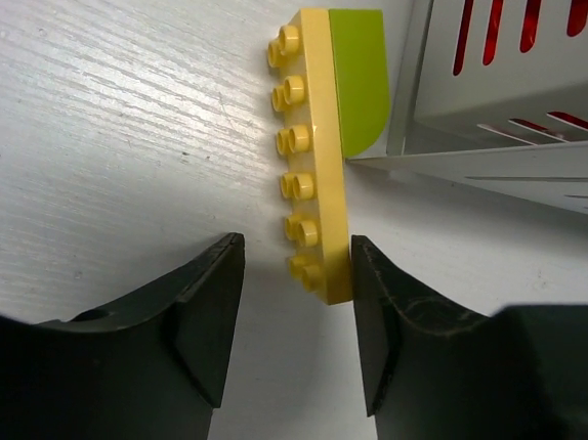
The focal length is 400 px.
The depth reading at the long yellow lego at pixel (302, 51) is 12.9 cm.
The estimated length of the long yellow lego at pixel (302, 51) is 9.5 cm.
